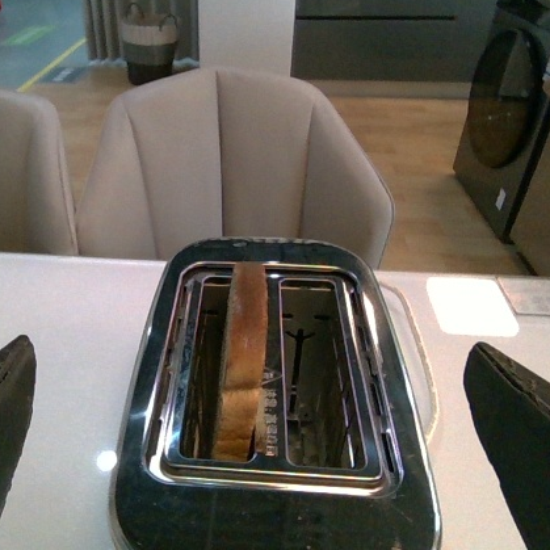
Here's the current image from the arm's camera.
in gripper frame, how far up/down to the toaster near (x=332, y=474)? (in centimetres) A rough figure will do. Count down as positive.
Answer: 14
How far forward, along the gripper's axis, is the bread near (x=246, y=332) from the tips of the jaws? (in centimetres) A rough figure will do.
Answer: 14
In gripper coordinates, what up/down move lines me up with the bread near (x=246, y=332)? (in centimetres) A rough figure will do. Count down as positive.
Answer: 11
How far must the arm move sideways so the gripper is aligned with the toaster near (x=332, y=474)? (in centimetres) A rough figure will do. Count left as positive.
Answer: -5
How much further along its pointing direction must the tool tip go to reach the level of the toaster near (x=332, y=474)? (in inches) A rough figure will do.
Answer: 3
